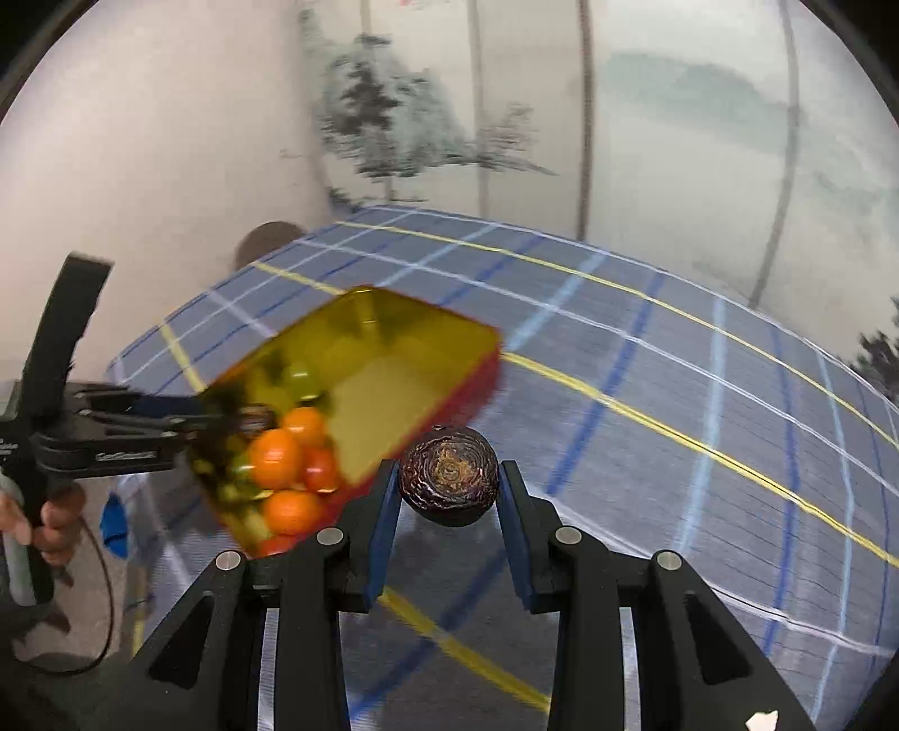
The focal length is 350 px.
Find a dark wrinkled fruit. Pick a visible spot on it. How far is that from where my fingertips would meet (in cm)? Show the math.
Where the fingertips would meet: pixel (449, 476), depth ≈ 12.9 cm
Dark wrinkled fruit: pixel (450, 470), depth ≈ 10.8 cm
Forward = object depth − fingertip depth = 10.8 − 12.9 = -2.1 cm
Right of the fingertips ≈ 0.0 cm
Down from the fingertips ≈ -0.8 cm
Total distance = √(forward² + right² + down²) = √((-2.1)² + 0.0² + (-0.8)²) = 2.2 cm
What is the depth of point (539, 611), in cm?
6.4
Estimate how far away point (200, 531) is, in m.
0.20
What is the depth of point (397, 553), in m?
0.19
